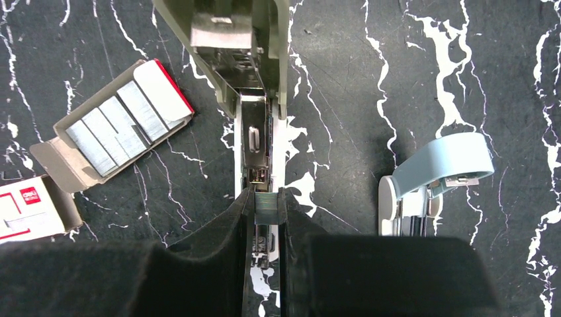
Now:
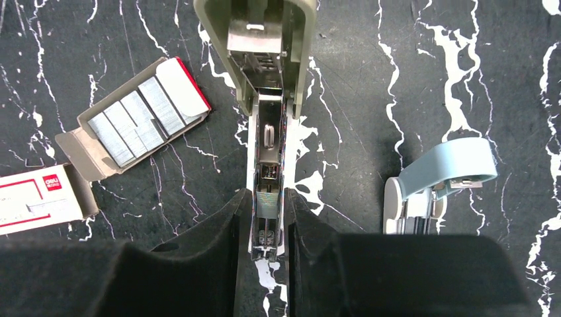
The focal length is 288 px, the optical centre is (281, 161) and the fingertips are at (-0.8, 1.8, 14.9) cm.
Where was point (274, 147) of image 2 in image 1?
[260, 150]
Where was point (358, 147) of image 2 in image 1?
[350, 146]
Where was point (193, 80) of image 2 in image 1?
[174, 83]
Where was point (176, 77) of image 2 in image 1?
[155, 80]
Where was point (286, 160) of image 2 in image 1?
[274, 163]
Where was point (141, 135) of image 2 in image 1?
[122, 142]
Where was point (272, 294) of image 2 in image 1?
[267, 301]
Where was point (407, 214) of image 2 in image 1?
[403, 214]
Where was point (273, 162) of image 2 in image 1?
[260, 166]
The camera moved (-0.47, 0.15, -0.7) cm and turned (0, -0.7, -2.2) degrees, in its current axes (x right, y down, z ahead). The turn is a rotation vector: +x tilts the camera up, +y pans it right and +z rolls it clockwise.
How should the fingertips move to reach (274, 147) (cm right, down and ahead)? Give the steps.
Match in image 1: (260, 150)
Lens distortion: small
Corrected for the turn = (260, 150) rotated by (0, 0.7, 2.2) degrees = (264, 149)
Disparity in x = 264 - 274 = -10 px
Pixels from centre = 264 - 281 = -17 px
Depth = (focal length × move right - pixels from centre × move ahead) / disparity = (288 × (-0.47) - (-17) × (-0.7)) / (-10) = (-135.36 - 11.9) / (-10) = -147.26 / (-10) = 14.7 cm
Right of the camera = (x - centre x) × depth / focal length = (274 - 281) × 14.7 / 288 = -0.4 cm
Down from the camera = (y - centre y) × depth / focal length = (147 - 161) × 14.7 / 288 = -0.7 cm
Offset = (right, down, depth) - fingertips = (-0.4, -0.7, 14.7) - (-0.8, 1.8, 14.9) = (0.4, -2.5, -0.2) cm
Would the fingertips close on that exact spot? no
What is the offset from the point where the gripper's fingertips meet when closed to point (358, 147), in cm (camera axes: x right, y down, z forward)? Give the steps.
Match in image 1: (350, 146)
Lens distortion: small
Corrected for the turn = (350, 146) rotated by (0, 0.7, 2.2) degrees = (354, 149)
Disparity in x = 354 - 358 = -4 px, too small to triangulate
Estimated depth ≈ 18.0 cm
Right of the camera = (x - centre x) × depth / focal length = (358 - 281) × 18.0 / 288 = 4.8 cm
Down from the camera = (y - centre y) × depth / focal length = (147 - 161) × 18.0 / 288 = -0.9 cm
Offset = (right, down, depth) - fingertips = (4.8, -0.9, 18.0) - (-0.8, 1.8, 14.9) = (5.6, -2.7, 3.1) cm
Would the fingertips close on that exact spot? no
